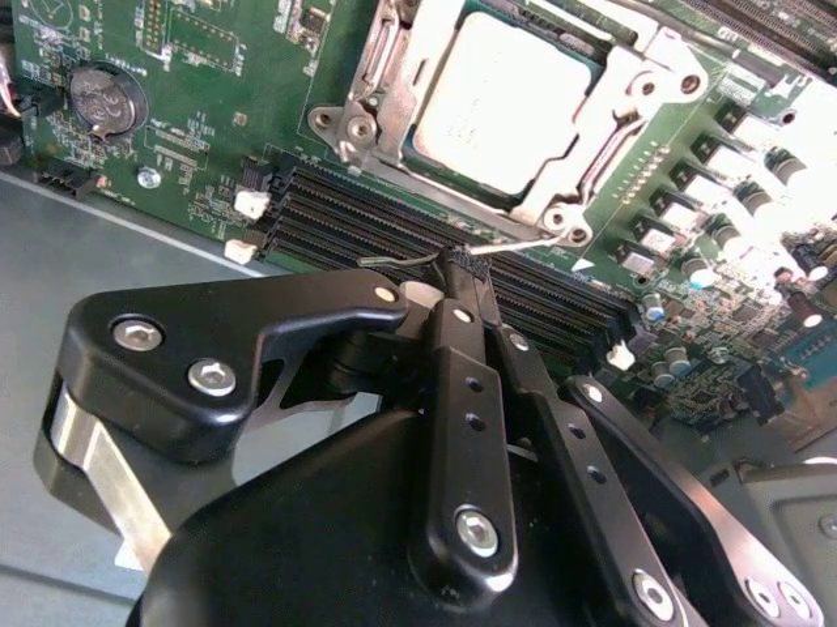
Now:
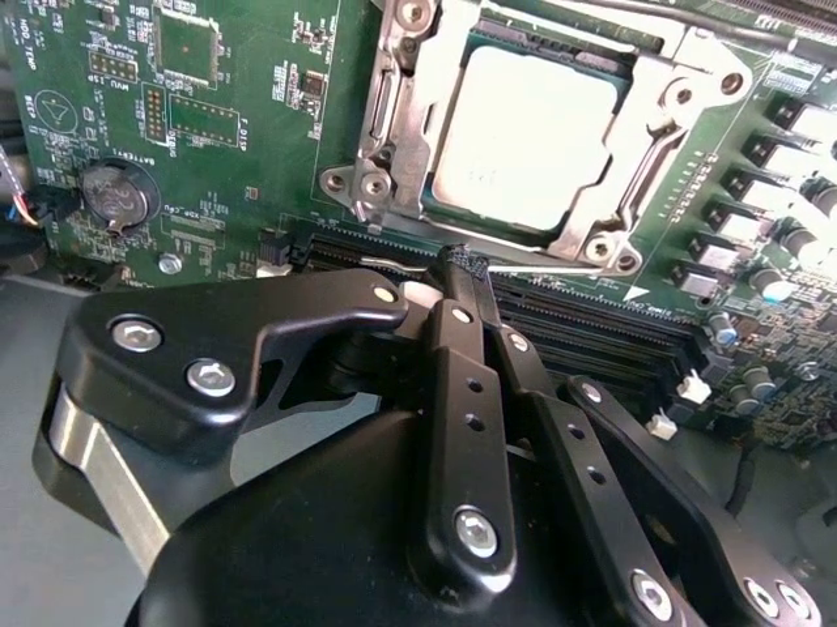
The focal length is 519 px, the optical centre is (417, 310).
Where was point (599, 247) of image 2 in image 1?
[556, 217]
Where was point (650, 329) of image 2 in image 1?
[591, 300]
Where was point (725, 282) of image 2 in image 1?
[660, 266]
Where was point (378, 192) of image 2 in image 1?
[362, 136]
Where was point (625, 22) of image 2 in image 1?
[607, 12]
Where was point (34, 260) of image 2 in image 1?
[9, 154]
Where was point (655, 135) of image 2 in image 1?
[619, 121]
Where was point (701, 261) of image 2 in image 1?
[643, 242]
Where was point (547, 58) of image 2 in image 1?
[533, 33]
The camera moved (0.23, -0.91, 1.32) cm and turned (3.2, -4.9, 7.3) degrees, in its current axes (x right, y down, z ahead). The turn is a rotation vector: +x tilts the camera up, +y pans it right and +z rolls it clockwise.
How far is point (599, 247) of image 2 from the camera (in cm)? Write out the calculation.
Same point in image 1: (556, 217)
Lens distortion: small
Without the rotation = (556, 217) rotated by (-3.2, 4.9, -7.3) degrees = (592, 225)
Disparity in y = 225 - 247 = -22 px
Pixels from centre = 225 - 310 = -85 px
Depth = (focal length * move down - pixels from centre * move ahead) / disparity = (519 * (-0.91) - (-85) * 1.32) / (-22) = (-472.29 - (-112.2)) / (-22) = -360.09 / (-22) = 16.4 cm
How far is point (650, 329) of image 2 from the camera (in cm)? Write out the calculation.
Same point in image 1: (591, 300)
Lens distortion: small
Without the rotation = (591, 300) rotated by (-3.2, 4.9, -7.3) degrees = (641, 303)
Disparity in y = 303 - 329 = -26 px
Pixels from centre = 303 - 310 = -7 px
Depth = (focal length * move down - pixels from centre * move ahead) / disparity = (519 * (-0.91) - (-7) * 1.32) / (-26) = (-472.29 - (-9.24)) / (-26) = -463.05 / (-26) = 17.8 cm
